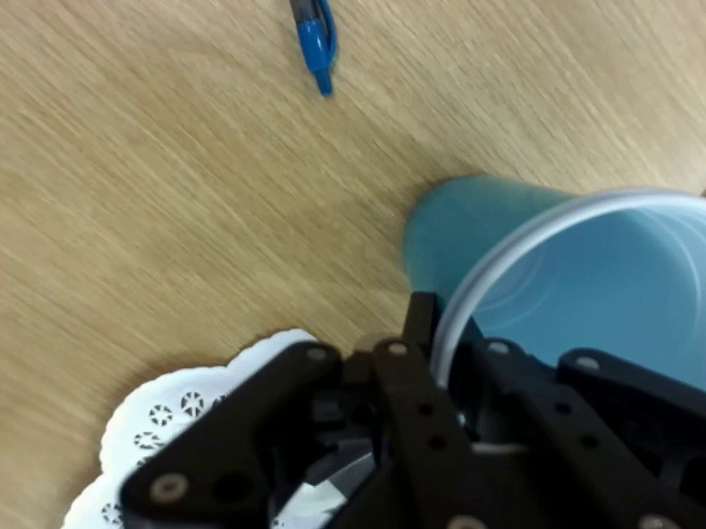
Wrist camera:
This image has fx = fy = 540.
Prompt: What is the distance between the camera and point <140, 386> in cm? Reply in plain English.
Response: I'd say 26.6 cm.

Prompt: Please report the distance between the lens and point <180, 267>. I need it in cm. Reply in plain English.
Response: Somewhere near 25.3 cm.

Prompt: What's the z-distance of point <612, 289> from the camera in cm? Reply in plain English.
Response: I'd estimate 20.3 cm.

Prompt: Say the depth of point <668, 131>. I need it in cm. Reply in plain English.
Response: The depth is 25.9 cm.

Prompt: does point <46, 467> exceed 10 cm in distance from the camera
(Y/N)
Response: Y

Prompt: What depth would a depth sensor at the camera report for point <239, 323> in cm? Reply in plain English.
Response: The depth is 26.6 cm.

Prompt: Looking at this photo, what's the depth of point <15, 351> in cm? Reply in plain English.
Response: Approximately 25.6 cm.

